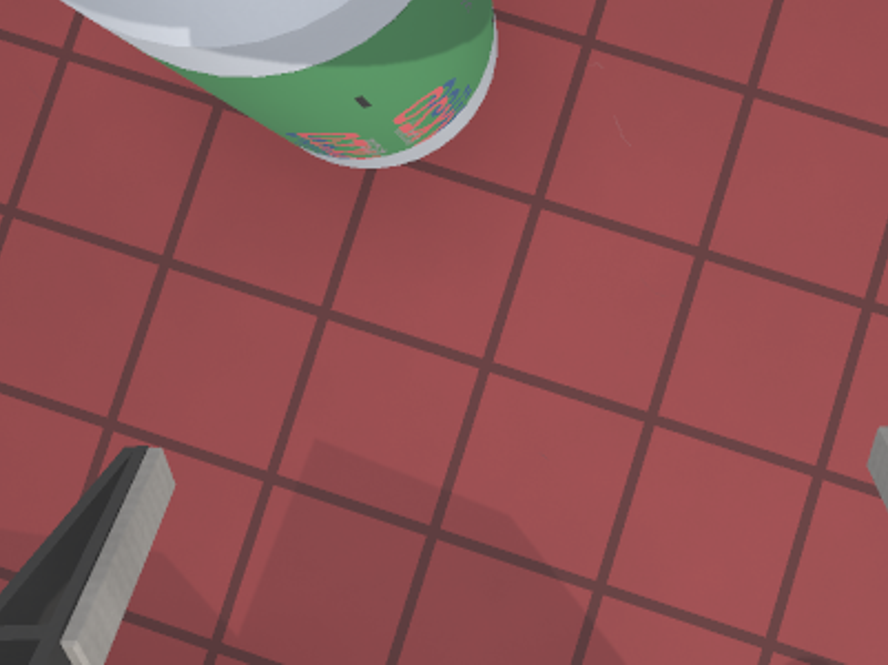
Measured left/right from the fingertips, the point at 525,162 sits 0.3 cm right.
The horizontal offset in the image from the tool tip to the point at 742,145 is 5.7 cm right.
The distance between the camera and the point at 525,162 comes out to 21.2 cm.
